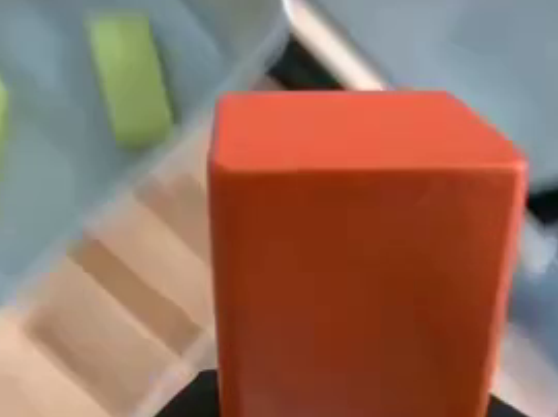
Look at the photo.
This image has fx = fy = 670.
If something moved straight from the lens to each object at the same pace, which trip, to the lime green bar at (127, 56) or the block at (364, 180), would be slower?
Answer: the lime green bar
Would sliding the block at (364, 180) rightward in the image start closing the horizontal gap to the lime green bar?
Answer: no
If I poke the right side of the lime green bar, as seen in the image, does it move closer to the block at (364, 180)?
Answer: no
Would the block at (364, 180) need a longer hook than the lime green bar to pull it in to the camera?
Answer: no
